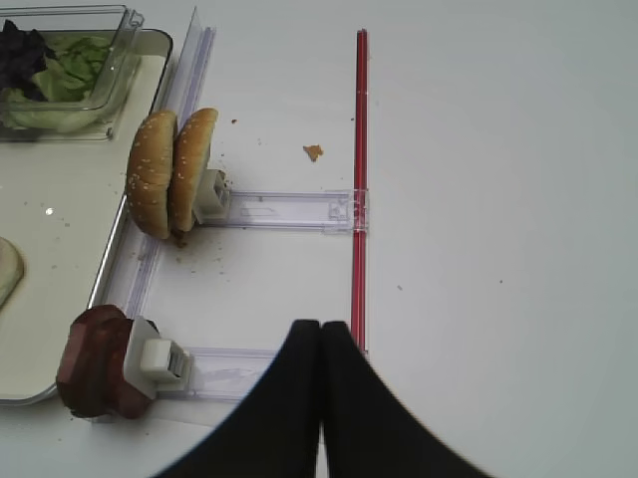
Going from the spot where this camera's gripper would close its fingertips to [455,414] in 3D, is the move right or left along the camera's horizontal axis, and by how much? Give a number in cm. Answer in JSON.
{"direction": "right", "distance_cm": 8.3}

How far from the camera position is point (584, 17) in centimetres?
50.0

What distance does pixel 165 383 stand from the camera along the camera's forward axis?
30.6cm

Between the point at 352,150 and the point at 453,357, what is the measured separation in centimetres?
18.9

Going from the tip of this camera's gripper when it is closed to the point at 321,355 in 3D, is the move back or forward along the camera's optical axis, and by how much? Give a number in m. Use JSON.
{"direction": "back", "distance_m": 0.026}

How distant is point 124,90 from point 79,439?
0.980ft

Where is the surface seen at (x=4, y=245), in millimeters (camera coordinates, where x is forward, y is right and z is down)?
(361, -233, 16)

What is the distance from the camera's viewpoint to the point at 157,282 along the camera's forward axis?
0.36m

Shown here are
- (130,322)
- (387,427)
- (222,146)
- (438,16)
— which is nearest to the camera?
(387,427)

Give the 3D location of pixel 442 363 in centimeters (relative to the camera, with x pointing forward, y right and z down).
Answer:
(31.9, 7.9, 9.2)

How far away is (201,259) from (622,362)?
0.972 feet

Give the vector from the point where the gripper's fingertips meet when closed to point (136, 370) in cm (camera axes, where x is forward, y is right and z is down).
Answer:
(15.9, -10.6, 5.9)

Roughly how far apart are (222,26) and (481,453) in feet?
1.50

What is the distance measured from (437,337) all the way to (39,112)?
1.216 ft

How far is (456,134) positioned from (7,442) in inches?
15.79

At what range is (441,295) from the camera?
34.5cm

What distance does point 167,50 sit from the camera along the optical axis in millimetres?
469

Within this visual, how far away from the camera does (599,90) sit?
0.45 meters

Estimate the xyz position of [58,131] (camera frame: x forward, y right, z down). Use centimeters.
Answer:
(43.1, -23.1, -8.1)

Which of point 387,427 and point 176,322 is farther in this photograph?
point 176,322

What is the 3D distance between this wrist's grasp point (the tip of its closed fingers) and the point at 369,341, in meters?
0.22

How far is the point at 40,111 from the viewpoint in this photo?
1.362 feet

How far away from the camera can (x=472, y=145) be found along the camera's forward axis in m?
0.42

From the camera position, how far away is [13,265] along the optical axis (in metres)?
0.36

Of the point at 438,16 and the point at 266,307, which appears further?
the point at 438,16

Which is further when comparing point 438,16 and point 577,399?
point 438,16

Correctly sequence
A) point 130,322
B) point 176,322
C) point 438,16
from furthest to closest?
point 438,16 > point 176,322 > point 130,322
